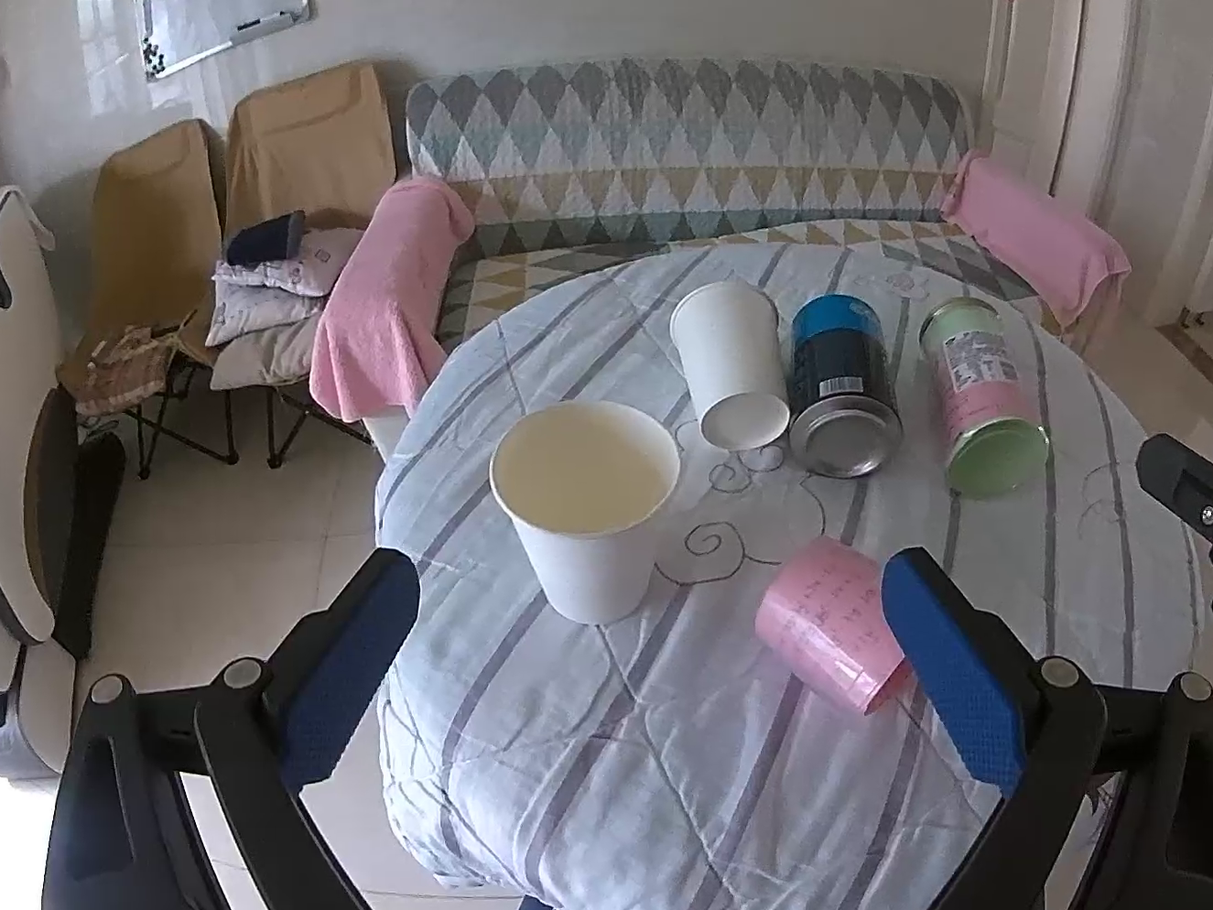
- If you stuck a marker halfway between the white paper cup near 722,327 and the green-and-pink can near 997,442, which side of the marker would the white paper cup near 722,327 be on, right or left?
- left
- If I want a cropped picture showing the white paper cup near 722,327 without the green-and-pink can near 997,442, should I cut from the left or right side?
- right
